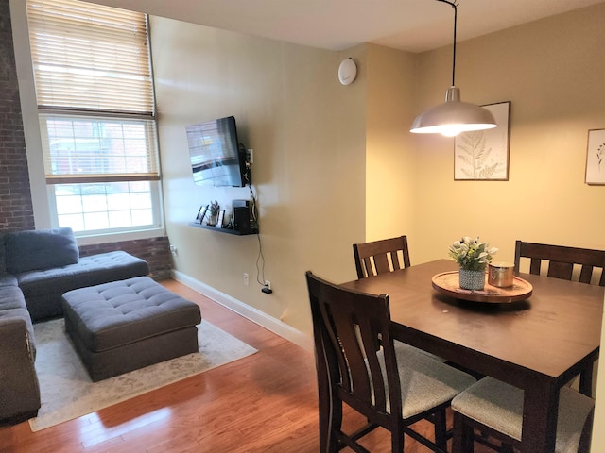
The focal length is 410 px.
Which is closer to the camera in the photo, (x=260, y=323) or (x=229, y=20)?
(x=229, y=20)

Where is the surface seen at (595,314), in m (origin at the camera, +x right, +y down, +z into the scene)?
(1.12, 0.34, 1.56)

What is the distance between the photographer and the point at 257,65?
3.35 meters

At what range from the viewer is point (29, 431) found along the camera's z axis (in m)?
2.24

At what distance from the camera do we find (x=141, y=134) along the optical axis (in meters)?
5.30

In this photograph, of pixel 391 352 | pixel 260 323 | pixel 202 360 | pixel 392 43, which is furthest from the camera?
pixel 260 323

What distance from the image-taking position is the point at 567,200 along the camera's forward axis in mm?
2180

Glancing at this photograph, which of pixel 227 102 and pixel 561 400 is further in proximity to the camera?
pixel 227 102

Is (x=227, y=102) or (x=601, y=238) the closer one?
(x=601, y=238)

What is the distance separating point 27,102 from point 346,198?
389cm

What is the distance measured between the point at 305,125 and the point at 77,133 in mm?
3310

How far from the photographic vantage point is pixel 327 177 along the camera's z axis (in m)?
2.87

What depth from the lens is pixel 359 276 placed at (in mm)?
2264

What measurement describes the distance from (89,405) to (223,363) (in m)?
0.88

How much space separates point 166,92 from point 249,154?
207 centimetres

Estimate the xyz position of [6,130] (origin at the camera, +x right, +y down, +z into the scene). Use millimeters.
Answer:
(-3175, -1028, 4371)

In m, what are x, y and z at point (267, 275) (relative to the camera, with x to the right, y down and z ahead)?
(-0.30, 0.43, 3.58)

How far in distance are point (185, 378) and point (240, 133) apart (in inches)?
81.7

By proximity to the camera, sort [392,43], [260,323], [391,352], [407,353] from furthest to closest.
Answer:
1. [260,323]
2. [392,43]
3. [407,353]
4. [391,352]

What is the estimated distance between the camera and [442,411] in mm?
1814

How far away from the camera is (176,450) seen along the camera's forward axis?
207 centimetres

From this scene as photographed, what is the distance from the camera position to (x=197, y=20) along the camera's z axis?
6.86 ft

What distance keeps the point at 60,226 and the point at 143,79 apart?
2.10m
